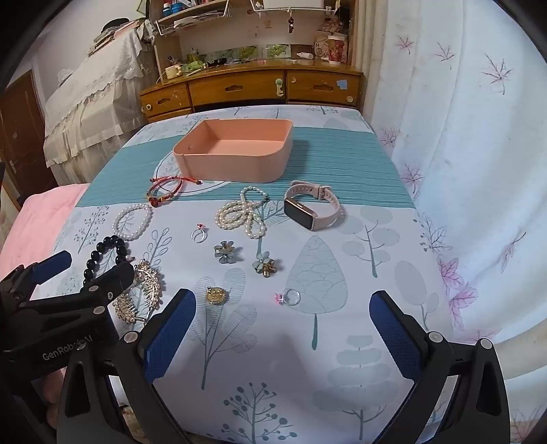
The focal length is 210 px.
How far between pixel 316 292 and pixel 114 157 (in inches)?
23.48

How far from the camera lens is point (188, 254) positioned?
0.221 m

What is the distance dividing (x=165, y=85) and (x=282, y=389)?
4.154ft

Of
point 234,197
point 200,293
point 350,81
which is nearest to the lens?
point 200,293

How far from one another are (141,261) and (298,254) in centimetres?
18.5

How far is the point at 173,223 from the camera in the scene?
25.1cm

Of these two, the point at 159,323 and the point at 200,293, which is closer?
the point at 159,323

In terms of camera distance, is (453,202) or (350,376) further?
(453,202)

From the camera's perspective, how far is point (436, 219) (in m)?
0.344

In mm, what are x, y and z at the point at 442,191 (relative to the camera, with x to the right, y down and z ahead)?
(305, -81, 310)

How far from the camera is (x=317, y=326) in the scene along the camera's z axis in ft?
0.565

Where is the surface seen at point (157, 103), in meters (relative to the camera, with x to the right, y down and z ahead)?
(-0.693, -0.727, 0.853)

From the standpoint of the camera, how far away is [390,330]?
8.2 cm

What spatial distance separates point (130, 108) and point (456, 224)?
1.556 metres

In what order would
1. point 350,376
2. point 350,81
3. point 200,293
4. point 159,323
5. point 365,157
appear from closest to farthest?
1. point 159,323
2. point 350,376
3. point 200,293
4. point 365,157
5. point 350,81

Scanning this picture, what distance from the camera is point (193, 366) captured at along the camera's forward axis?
0.149 meters

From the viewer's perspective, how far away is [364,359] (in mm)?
150

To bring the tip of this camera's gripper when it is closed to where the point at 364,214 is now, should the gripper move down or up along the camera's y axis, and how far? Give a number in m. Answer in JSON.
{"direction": "up", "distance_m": 0.060}

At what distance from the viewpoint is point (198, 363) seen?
151mm

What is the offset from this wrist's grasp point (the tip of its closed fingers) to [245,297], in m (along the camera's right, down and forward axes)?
(-0.035, 0.024, 0.061)

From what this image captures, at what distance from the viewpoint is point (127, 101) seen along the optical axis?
81.7cm

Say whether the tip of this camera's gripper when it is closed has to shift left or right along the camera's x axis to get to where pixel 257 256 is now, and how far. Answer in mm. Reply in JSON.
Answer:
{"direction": "left", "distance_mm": 26}

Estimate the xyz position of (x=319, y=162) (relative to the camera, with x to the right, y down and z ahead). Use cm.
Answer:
(5.9, -11.3, 31.8)

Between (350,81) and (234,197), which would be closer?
(234,197)

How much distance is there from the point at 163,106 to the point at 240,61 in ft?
1.650

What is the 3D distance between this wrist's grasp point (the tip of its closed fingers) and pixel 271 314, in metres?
0.064

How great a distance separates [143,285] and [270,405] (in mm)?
181
